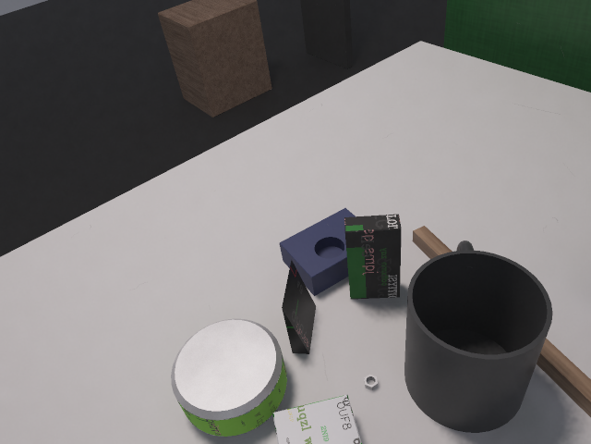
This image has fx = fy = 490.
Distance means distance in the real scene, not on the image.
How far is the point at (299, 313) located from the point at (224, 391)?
about 0.086 m
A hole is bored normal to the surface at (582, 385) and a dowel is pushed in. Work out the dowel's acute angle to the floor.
about 89 deg
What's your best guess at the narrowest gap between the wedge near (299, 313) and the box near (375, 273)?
about 0.031 m
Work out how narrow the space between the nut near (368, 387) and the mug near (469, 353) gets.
about 0.021 m
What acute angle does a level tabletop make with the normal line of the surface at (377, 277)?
about 0 deg
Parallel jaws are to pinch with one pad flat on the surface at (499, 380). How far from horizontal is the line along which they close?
about 0 deg
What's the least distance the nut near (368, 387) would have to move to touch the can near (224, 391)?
about 0.060 m
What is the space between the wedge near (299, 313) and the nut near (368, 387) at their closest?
about 0.050 m
